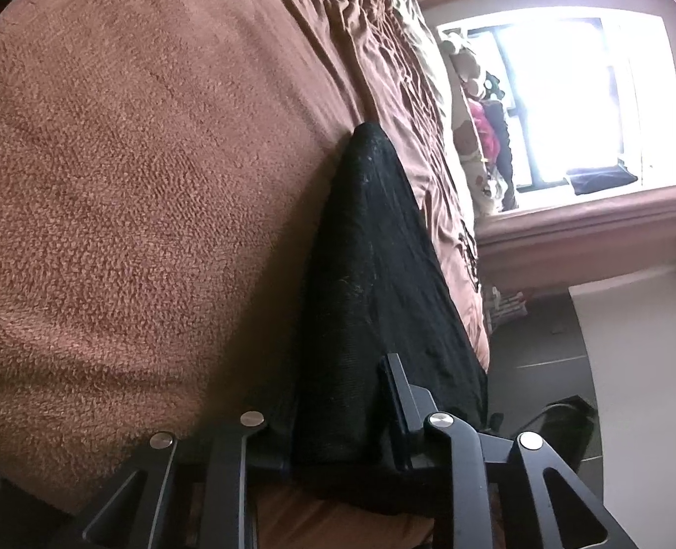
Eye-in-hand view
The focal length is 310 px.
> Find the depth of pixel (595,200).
around 53.9 inches
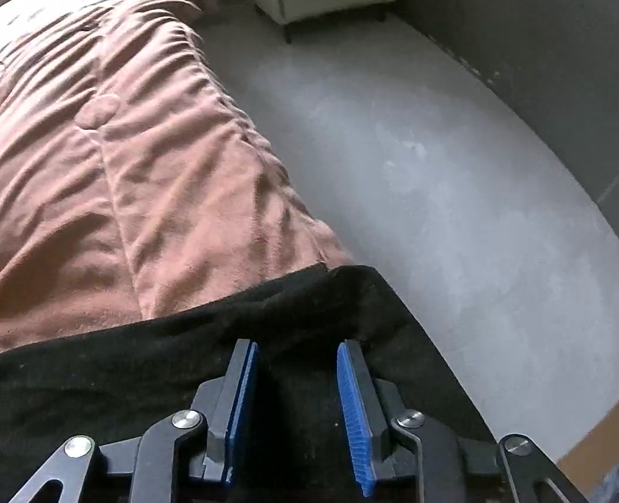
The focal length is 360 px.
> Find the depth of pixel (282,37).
around 44.9 inches
